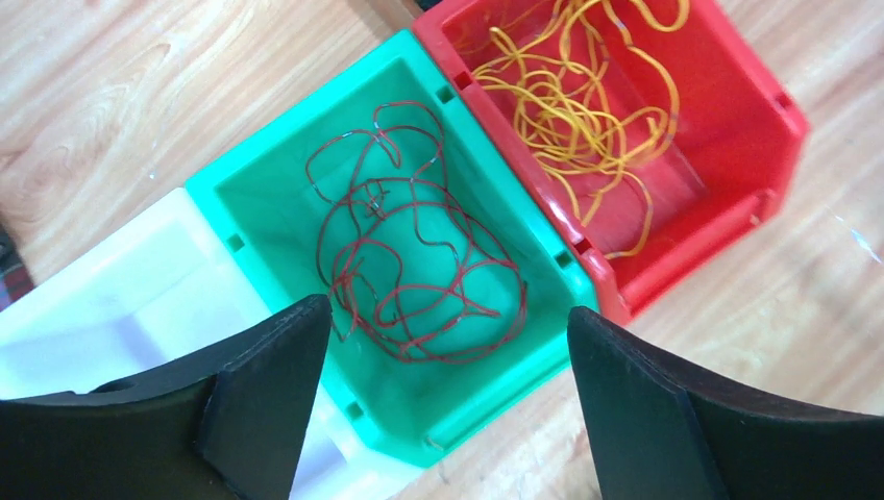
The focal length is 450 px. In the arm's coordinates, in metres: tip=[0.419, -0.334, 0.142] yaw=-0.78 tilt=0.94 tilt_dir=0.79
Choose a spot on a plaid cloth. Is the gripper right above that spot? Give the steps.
Plaid cloth: at (17, 283)
Spot straight below the gripper: (450, 299)
Error right in the image ≈ -0.261 m
Error up in the image ≈ 0.005 m
Image right, in the arm's axes = (cos(yaw), sin(yaw)) = (cos(-0.78), sin(-0.78)) = (0.711, -0.703)
Image up, in the arm's axes = (-sin(yaw), cos(yaw)) = (0.703, 0.711)
Move = error right * image right + error up * image up = -0.261 * (0.711, -0.703) + 0.005 * (0.703, 0.711) = (-0.182, 0.187) m
Target = tip + move = (0.419, -0.334) + (-0.182, 0.187) = (0.237, -0.147) m
Distance to move = sqrt((-0.182)^2 + 0.187^2) = 0.261 m
Lined up (within 0.02 m)? 0.261 >= 0.02, so no
